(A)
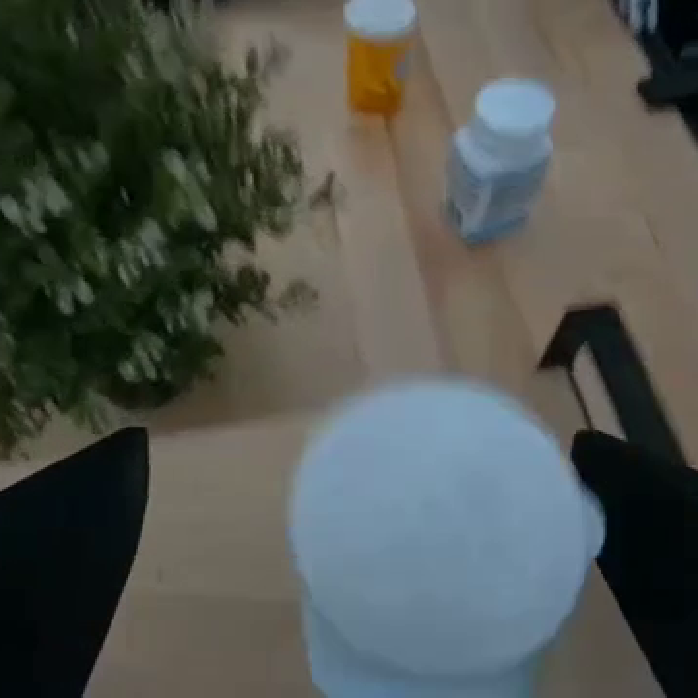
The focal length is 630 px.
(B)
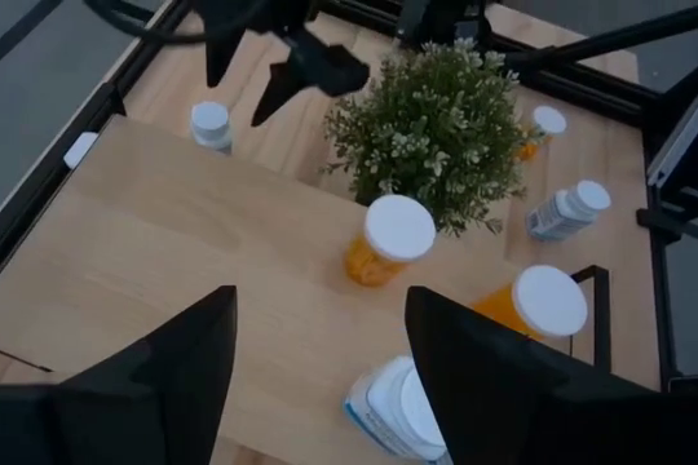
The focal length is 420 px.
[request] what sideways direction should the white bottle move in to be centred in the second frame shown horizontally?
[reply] left
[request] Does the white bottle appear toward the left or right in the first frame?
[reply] right
